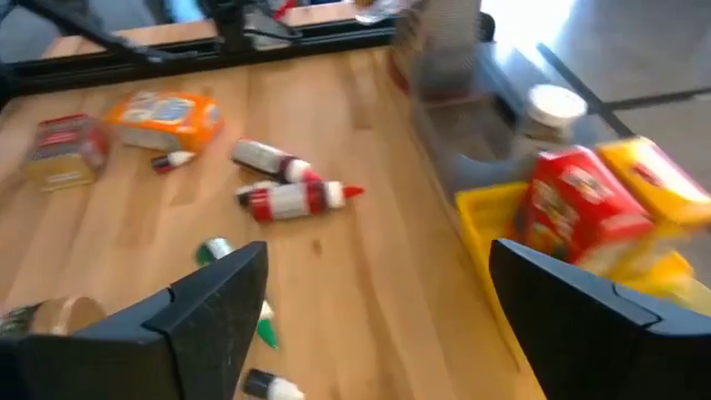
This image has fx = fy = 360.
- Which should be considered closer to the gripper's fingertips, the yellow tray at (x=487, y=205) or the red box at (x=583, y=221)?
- The red box.
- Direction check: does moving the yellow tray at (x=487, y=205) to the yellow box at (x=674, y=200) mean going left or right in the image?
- Right.
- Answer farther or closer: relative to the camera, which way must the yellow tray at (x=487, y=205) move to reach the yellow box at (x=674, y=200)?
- Closer.
